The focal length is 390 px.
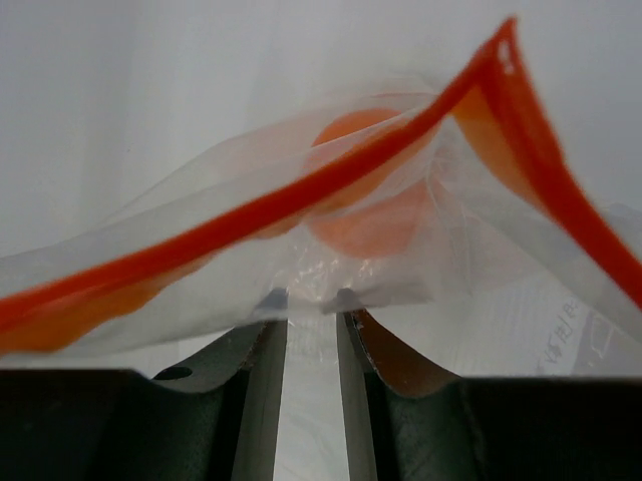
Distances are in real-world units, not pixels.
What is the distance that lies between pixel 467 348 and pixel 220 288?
18.4 centimetres

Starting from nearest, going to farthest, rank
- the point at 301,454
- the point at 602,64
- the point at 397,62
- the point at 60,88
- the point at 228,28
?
the point at 602,64
the point at 397,62
the point at 301,454
the point at 228,28
the point at 60,88

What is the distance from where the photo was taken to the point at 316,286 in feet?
0.876

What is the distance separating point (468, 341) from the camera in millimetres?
230

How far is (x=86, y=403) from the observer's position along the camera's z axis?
32 millimetres

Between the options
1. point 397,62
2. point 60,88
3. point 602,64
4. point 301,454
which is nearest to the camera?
point 602,64

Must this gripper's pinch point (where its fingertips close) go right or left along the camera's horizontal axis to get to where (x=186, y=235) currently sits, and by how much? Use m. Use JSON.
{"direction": "left", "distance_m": 0.105}

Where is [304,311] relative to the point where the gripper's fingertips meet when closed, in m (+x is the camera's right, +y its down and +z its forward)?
(-0.008, 0.026, 0.122)

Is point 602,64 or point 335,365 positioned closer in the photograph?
point 602,64

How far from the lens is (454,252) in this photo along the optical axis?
0.235 m

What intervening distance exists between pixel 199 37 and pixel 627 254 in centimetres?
33.4

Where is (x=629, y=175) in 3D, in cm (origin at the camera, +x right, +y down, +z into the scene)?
(15.6, -3.5, 19.7)

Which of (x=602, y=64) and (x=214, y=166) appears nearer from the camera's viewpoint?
(x=602, y=64)

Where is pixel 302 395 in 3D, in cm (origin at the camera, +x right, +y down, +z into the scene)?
(-1.3, 10.8, 27.8)

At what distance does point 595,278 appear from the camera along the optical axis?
0.204 m

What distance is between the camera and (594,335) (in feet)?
0.665

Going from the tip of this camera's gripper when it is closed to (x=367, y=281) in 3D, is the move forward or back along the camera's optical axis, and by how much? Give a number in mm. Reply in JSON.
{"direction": "forward", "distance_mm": 105}

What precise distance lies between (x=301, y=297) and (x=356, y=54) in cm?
16.8

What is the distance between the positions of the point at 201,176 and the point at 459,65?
0.205 metres

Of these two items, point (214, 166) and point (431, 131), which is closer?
point (431, 131)

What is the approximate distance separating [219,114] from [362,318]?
25.3cm

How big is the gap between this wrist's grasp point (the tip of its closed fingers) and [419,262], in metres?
0.113

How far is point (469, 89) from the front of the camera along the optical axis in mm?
231

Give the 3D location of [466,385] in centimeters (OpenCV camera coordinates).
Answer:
(1.3, 1.3, 3.5)

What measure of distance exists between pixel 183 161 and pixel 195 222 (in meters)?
0.055

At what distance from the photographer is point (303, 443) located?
0.278 metres

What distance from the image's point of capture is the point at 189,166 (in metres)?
0.323
